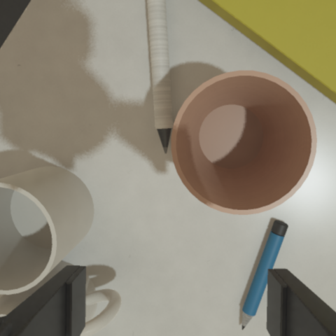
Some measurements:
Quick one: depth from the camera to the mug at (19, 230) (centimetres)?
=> 33.7 centimetres.
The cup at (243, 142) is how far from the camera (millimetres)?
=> 309 millimetres.
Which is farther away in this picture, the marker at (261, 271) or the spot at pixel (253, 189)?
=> The marker at (261, 271).
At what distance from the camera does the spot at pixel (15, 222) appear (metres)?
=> 0.337 metres.
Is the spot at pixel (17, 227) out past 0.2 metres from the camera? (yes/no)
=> Yes.
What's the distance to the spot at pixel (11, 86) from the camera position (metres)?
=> 0.325 metres.
